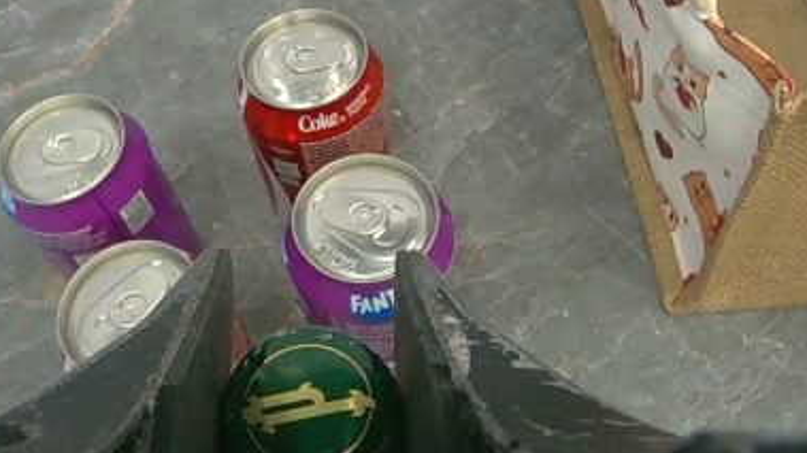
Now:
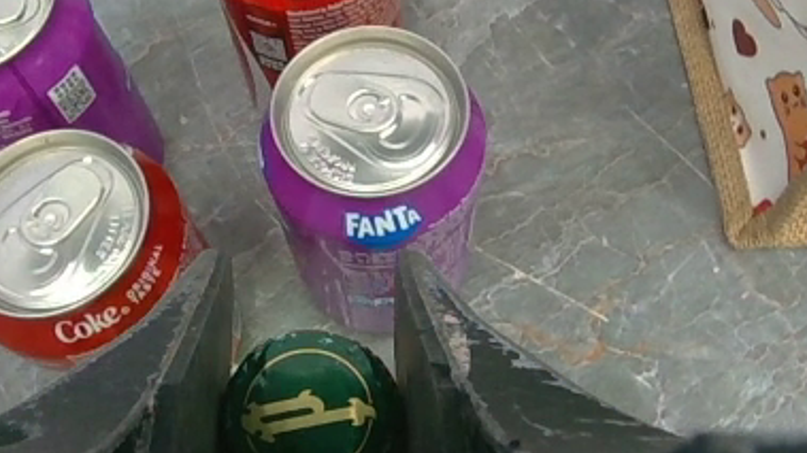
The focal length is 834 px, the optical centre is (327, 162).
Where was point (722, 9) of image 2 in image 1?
[646, 122]
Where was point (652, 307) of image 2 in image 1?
[606, 365]
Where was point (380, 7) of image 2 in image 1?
[372, 135]
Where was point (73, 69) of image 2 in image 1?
[138, 193]
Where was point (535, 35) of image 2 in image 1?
[503, 144]
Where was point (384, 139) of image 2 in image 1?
[376, 239]
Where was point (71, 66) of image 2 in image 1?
[136, 191]
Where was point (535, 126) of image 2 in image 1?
[505, 220]
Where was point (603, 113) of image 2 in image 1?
[560, 207]
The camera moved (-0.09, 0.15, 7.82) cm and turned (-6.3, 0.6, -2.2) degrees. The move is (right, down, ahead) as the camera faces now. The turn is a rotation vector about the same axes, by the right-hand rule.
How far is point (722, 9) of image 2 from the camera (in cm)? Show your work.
Match in image 1: (646, 122)
Lens distortion: small
With the camera's turn undone = (646, 122) rotated by (6.3, -0.6, 2.2) degrees = (642, 42)
Parallax in x = 642 - 722 = -80 px
Pixels from centre = 642 - 327 = 315 px
Depth = (focal length · move right - pixels from centre · move ahead) / parallax = (834 · (-0.09) - 315 · 7.82) / (-80) = (-75.06 - 2463.3) / (-80) = -2538.36 / (-80) = 31.7 cm
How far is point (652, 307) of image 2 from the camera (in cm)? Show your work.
Match in image 1: (606, 365)
Lens distortion: small
With the camera's turn undone = (606, 365) rotated by (6.3, -0.6, 2.2) degrees = (585, 280)
Parallax in x = 585 - 652 = -67 px
Pixels from centre = 585 - 327 = 258 px
Depth = (focal length · move right - pixels from centre · move ahead) / parallax = (834 · (-0.09) - 258 · 7.82) / (-67) = (-75.06 - 2017.56) / (-67) = -2092.62 / (-67) = 31.2 cm
